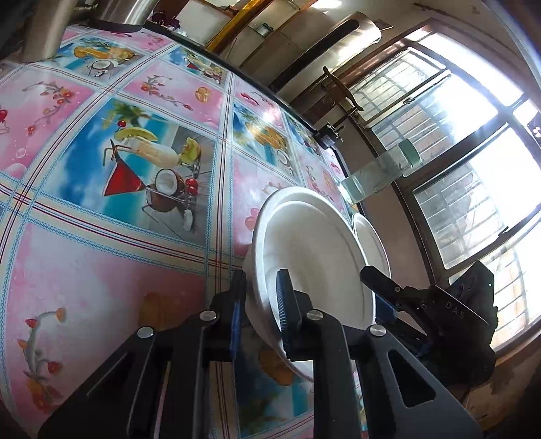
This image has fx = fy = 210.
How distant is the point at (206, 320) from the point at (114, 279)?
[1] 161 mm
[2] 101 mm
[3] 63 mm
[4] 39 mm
3
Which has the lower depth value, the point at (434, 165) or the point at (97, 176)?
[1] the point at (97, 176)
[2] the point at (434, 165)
1
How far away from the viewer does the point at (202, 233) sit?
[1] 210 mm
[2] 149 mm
2
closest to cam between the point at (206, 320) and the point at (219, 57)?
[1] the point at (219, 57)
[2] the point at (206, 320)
2
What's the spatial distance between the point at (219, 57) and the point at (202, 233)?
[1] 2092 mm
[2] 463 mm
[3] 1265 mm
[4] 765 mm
2
